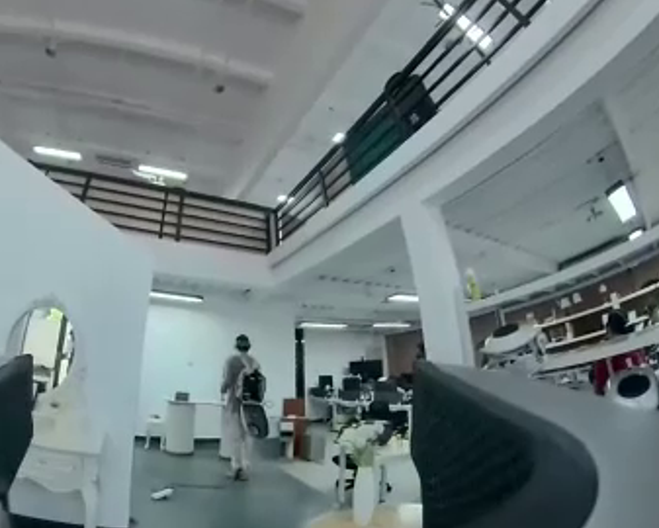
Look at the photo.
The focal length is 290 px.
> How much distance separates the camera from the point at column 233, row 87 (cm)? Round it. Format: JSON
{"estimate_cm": 491}
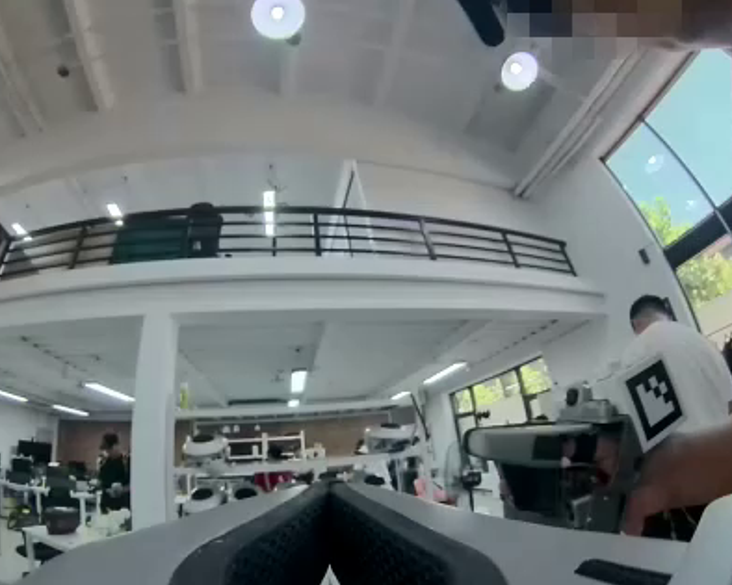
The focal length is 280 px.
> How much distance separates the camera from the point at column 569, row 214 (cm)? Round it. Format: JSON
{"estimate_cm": 434}
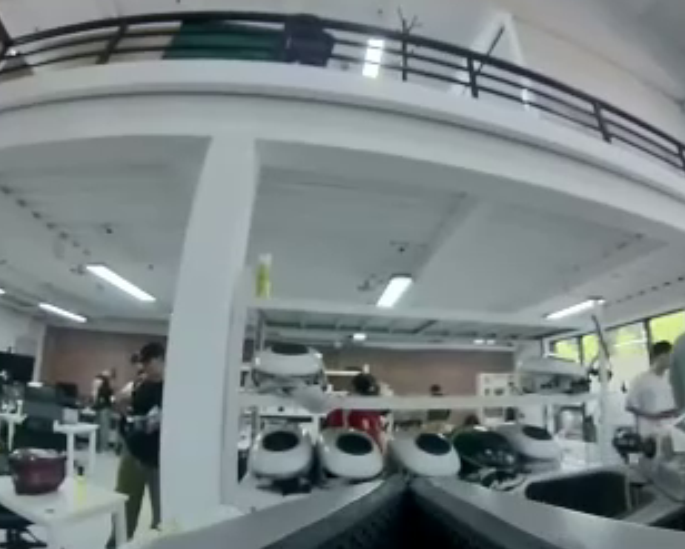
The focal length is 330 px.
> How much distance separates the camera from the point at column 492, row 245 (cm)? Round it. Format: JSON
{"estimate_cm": 312}
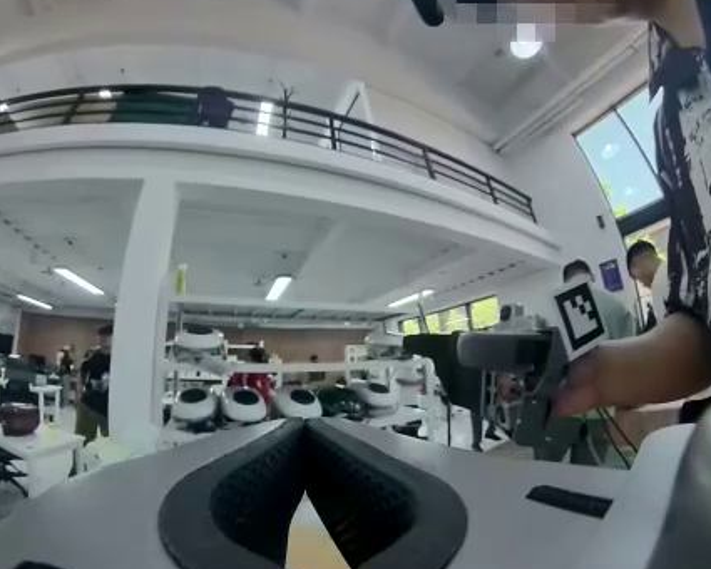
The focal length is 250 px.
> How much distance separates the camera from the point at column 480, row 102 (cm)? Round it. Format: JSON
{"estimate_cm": 465}
